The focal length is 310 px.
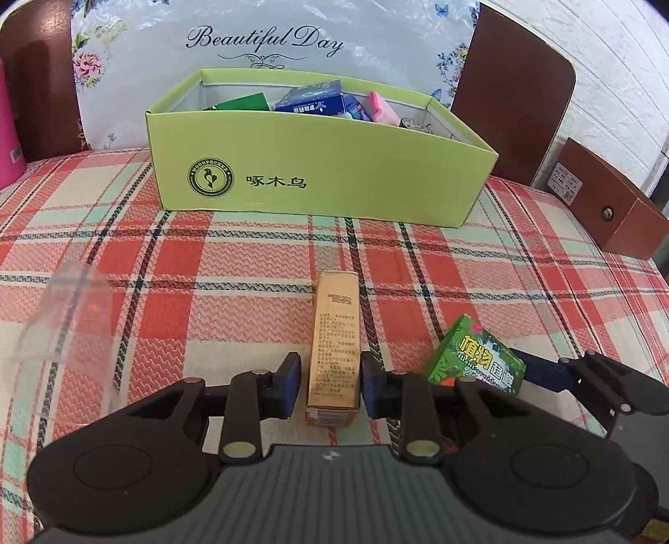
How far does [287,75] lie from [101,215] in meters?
0.24

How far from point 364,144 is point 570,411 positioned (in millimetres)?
262

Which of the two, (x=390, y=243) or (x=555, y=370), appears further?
(x=390, y=243)

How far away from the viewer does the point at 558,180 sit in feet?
1.38

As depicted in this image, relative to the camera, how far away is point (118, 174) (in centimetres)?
25.6

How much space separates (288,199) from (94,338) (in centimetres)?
17.6

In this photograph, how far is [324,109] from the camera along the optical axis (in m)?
0.22

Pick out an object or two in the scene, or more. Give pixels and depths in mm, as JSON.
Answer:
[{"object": "open lime-green cardboard box", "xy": [318, 176], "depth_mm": 225}, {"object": "slim gold cardboard carton", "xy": [335, 347], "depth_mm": 142}]

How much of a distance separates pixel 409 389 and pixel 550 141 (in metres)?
0.51

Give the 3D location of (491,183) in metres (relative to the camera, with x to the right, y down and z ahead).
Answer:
(0.226, -0.140, 0.376)

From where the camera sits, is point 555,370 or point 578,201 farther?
point 578,201

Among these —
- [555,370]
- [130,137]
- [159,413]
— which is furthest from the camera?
[130,137]

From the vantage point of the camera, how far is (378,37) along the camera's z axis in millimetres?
265

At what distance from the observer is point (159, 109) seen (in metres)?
0.18

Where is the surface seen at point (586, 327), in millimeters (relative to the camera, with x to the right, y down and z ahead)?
(264, 46, 238)

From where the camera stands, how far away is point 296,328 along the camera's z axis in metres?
0.19

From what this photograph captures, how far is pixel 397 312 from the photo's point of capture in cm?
20.7

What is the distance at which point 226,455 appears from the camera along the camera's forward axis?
0.06 m
